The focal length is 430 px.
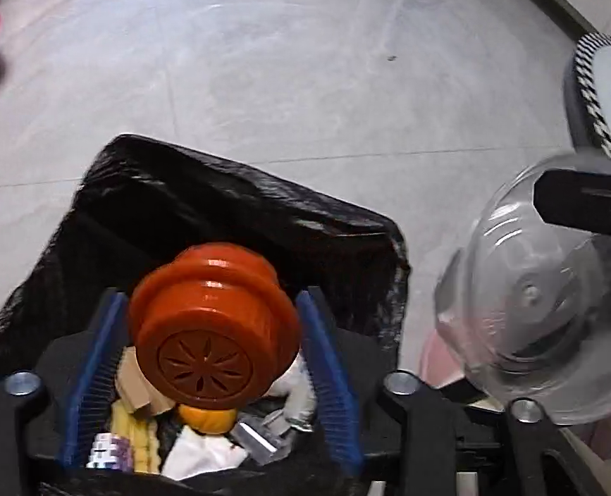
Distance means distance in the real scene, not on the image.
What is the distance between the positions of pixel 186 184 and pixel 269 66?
55.6 cm

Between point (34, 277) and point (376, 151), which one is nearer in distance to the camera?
point (34, 277)

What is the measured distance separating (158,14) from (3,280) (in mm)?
748

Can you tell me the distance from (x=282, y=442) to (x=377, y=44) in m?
0.966

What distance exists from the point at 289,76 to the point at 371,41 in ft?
1.046

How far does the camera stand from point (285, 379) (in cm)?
51.4

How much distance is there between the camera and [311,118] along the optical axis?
2.706 feet

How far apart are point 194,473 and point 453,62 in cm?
115.7

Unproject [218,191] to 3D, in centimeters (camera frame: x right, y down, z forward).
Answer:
(-8.8, -5.7, 43.0)

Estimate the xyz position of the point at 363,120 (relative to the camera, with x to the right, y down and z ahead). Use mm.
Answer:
(124, -254, 858)

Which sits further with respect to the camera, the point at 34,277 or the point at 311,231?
the point at 311,231

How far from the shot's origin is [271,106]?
815 millimetres

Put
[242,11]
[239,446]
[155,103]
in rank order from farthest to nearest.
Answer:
[242,11] → [155,103] → [239,446]

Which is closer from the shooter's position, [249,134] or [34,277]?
[34,277]

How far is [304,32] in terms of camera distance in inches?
39.18

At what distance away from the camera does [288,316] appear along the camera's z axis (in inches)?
4.06

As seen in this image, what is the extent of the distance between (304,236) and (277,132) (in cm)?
39.6

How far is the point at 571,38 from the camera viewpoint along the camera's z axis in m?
1.636

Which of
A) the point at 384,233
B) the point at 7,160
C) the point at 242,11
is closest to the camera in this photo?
the point at 384,233

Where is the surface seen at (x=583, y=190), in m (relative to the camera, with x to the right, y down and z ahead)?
(0.088, -0.015, 0.116)

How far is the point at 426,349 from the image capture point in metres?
0.636

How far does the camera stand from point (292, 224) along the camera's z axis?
1.402ft

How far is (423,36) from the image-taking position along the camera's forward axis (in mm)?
1150
